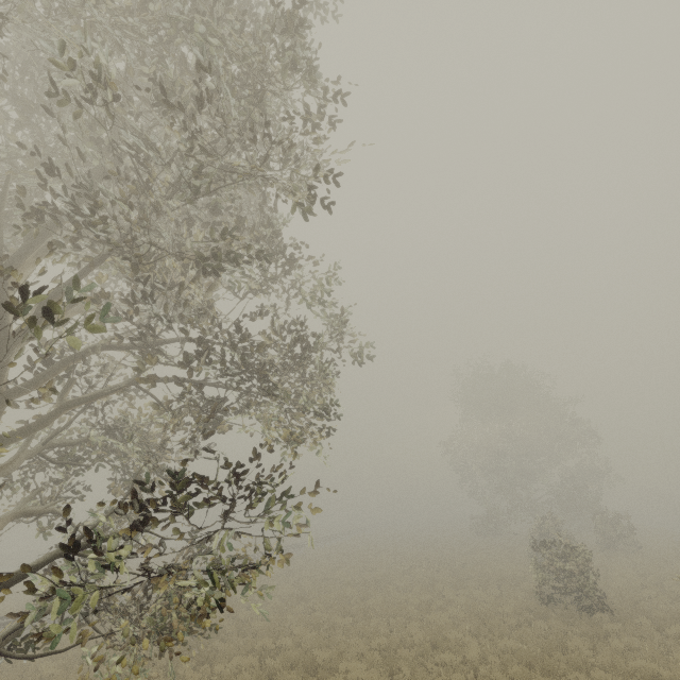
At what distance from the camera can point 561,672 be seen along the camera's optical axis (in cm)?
971

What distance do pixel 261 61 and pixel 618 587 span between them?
86.2ft

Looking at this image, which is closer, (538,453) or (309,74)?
(309,74)

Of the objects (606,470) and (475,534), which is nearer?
(606,470)

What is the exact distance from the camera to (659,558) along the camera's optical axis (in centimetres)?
2136

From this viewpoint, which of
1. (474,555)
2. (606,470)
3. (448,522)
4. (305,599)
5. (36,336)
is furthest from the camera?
(448,522)

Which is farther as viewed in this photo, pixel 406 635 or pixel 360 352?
pixel 406 635

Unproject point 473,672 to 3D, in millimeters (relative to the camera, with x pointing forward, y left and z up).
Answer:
(10633, -4170, -10384)

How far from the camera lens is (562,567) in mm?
14141

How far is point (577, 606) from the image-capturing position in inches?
562

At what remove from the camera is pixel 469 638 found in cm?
1193

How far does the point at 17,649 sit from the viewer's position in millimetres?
6676

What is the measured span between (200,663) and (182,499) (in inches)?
461

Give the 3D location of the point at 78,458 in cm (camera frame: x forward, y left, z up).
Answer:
(884, 681, -308)

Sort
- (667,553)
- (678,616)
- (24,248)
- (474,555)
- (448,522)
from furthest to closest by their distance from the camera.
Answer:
(448,522)
(474,555)
(667,553)
(678,616)
(24,248)

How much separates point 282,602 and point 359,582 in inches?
200

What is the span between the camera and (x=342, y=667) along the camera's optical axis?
408 inches

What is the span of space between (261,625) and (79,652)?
6730mm

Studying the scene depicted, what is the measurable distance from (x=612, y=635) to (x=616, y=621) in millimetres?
2484

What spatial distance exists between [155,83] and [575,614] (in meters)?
21.0

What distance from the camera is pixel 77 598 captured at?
158 inches
